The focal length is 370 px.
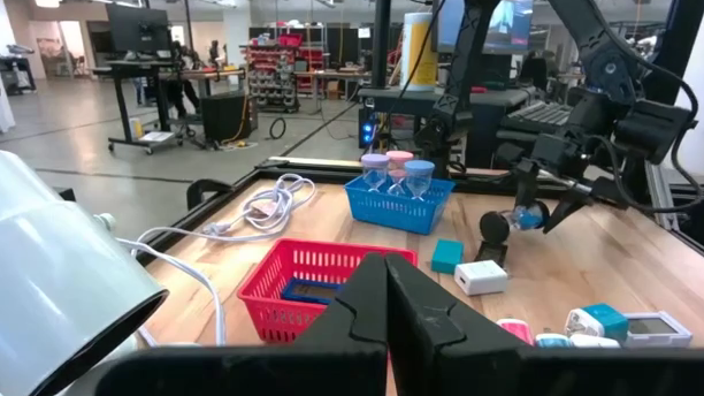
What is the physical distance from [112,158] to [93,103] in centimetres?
215.9

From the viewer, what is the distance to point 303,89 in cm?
545.0

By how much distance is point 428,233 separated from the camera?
0.551 m

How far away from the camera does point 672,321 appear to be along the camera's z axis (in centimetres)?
35.4

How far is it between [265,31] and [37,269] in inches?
210.09

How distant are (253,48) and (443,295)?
5.431 metres

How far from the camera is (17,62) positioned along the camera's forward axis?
15.432 feet

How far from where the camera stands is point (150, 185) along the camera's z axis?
312.6 cm

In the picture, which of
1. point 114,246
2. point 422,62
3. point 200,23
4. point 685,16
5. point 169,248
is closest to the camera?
point 114,246

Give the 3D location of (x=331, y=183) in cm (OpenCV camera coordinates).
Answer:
(-4.1, -2.9, 76.6)

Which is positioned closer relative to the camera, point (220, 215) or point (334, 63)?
point (220, 215)

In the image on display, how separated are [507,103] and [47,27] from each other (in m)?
6.034

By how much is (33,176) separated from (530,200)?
0.584 meters

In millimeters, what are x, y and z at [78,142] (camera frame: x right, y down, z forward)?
(-3163, -646, 4287)

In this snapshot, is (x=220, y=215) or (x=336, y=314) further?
(x=220, y=215)

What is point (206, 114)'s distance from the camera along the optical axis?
4.235 metres

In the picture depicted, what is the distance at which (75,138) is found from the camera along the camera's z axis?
4.431 m

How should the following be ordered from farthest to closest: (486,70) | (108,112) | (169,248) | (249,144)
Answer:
1. (108,112)
2. (249,144)
3. (486,70)
4. (169,248)

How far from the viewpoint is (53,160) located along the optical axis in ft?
12.095

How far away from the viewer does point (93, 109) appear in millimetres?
5201

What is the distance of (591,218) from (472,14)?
39.4 cm

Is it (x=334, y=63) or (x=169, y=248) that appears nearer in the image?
(x=169, y=248)

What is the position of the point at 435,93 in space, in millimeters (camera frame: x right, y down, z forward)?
(238, -296, 1063)
